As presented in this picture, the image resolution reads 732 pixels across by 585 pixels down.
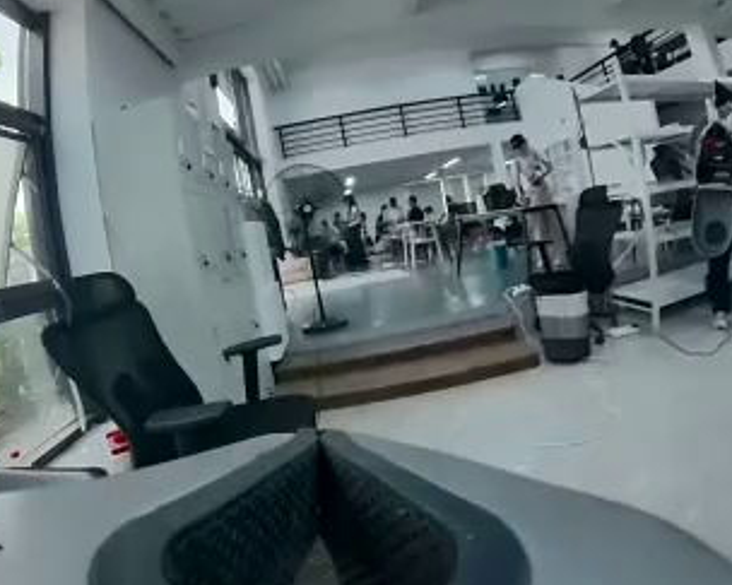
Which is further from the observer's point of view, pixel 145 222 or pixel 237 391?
pixel 237 391

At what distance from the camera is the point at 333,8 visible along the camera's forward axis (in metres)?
2.286

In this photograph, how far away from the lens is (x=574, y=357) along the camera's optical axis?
7.276 ft

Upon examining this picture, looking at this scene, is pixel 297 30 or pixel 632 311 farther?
pixel 632 311

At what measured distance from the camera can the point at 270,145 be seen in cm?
508.5

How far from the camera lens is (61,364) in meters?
0.847

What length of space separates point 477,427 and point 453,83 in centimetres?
531.0

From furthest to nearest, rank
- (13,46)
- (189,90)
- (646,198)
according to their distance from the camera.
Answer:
(189,90) → (646,198) → (13,46)

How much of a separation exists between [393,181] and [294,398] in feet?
15.010

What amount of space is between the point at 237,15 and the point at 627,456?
11.621 ft

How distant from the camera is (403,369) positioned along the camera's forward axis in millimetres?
2456

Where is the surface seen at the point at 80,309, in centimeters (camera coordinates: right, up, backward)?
(-91.7, -7.6, -97.0)

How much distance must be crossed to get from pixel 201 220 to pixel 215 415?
1061 mm

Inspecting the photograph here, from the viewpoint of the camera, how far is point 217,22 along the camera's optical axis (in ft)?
7.164

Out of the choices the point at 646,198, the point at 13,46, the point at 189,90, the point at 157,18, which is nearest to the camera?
the point at 13,46

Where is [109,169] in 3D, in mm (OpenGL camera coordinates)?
(-1159, 541, -1339)

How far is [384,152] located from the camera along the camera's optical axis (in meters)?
5.245

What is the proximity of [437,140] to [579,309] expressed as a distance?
3.933 meters

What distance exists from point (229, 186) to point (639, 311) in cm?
332.3

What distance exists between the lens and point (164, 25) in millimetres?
1959

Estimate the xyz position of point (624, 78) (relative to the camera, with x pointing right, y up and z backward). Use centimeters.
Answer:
(191.9, 147.5, -208.7)

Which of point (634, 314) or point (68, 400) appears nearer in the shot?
point (68, 400)

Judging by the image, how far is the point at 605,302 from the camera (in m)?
2.735
